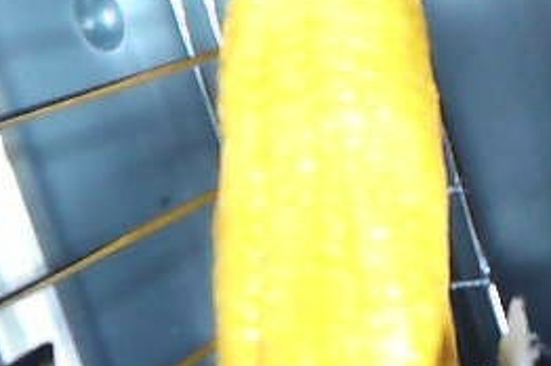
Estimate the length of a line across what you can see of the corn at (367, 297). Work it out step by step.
Physical size ≈ 3.7 cm
Endpoints: (213, 294), (451, 299)
Size in the image = sqrt((451 - 213)^2 + (299 - 294)^2) = 238 px
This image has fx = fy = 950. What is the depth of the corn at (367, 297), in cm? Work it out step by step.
Distance = focal length * physical size / size in the image = 950 * 3.7 / 238 = 14.8 cm
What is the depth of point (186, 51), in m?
0.267
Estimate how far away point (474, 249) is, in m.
0.285
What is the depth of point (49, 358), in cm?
12.0
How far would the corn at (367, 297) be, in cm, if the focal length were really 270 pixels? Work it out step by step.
Distance = focal length * physical size / size in the image = 270 * 3.7 / 238 = 4.2 cm
